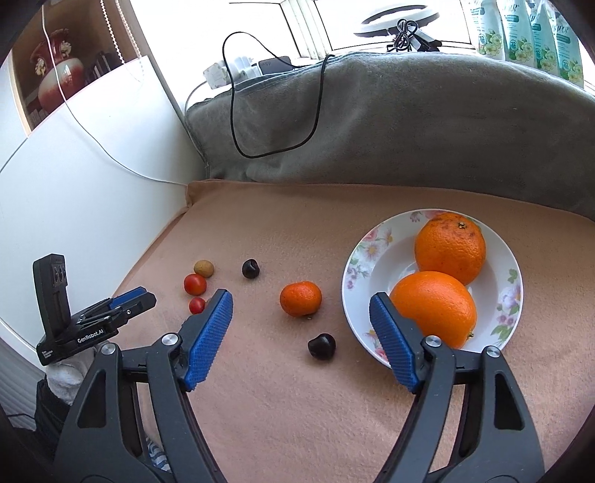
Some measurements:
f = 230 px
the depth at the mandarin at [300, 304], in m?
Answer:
0.209 m
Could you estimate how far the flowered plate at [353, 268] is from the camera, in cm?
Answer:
21.9 cm
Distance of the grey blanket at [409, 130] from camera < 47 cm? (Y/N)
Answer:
Y
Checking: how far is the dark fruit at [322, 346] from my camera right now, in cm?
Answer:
18.3 cm
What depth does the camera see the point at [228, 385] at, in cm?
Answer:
19.0 cm
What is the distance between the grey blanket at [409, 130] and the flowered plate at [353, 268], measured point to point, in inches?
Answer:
6.7 in
